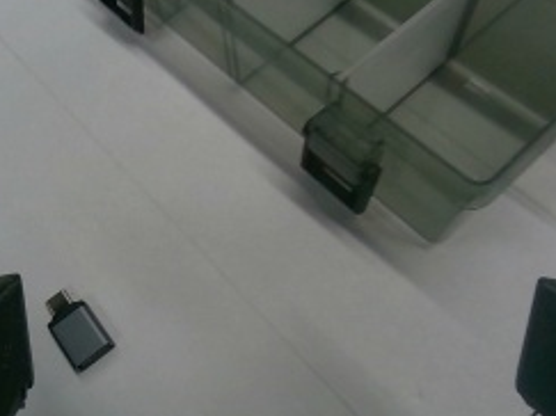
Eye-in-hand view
The breadth of the adapter @ (81, 332) is about 1.5 cm.
Measured in 3D, the distance from the adapter @ (81, 332) to the box @ (429, 97) is 14.7 cm.
